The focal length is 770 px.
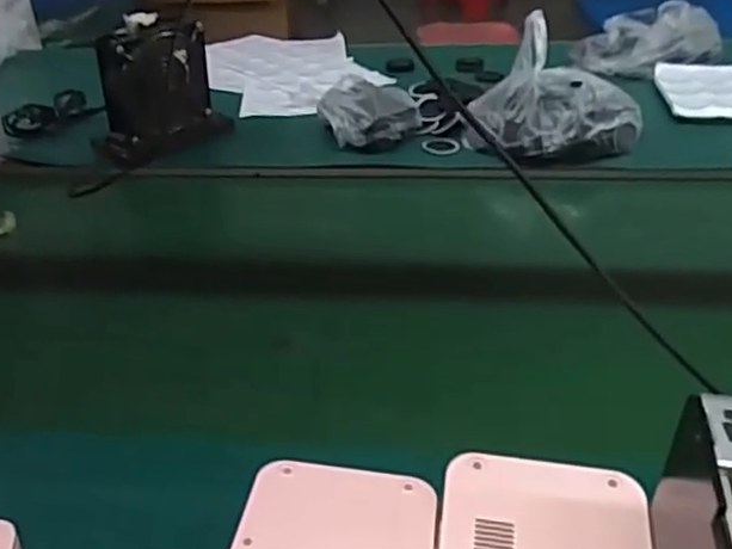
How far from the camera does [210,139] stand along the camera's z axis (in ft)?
2.948

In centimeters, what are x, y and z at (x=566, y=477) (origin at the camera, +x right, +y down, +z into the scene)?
(10.2, 10.5, 41.0)

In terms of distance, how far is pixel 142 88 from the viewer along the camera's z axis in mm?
843

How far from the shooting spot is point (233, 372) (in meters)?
0.796

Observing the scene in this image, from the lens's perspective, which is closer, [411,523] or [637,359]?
[411,523]

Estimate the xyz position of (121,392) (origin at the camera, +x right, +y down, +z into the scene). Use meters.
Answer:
(-0.229, 0.110, 0.706)

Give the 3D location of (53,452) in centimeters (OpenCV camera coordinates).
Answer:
(-26.8, 15.3, 64.4)

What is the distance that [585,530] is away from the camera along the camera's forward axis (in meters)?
0.388

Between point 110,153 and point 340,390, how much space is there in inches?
14.61

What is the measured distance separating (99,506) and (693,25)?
0.913m

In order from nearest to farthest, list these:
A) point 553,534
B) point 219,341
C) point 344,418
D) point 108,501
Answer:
point 553,534, point 108,501, point 219,341, point 344,418

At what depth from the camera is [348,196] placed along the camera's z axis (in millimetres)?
885

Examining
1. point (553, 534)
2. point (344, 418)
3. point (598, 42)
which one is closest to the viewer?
point (553, 534)

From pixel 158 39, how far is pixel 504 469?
0.631m

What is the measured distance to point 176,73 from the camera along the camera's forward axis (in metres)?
0.866

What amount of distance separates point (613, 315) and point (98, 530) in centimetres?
63.2

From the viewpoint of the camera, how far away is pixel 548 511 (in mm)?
395

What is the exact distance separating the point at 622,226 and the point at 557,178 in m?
0.097

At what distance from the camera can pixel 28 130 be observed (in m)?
0.889

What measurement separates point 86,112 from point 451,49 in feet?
1.690

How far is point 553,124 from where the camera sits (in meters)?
0.827

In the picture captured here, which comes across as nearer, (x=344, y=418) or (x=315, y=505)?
(x=315, y=505)
